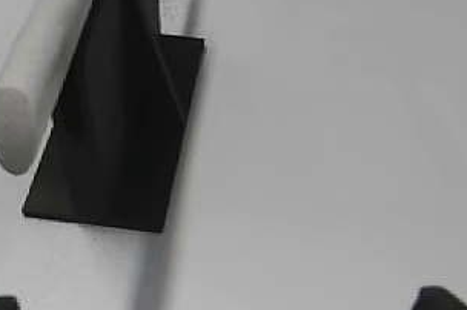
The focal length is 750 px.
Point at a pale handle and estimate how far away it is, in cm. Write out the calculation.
Position in the image: (33, 75)
Endpoints: (16, 39), (71, 59)
Size in the image = √((71 − 16)² + (59 − 39)²) = 59 px
True size ≈ 2.4 cm
Depth = focal length × true size ÷ size in the image = 750 × 2.4 ÷ 59 = 30.5 cm
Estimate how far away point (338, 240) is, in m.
0.43
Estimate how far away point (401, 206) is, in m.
0.44
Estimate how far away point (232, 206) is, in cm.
43.9
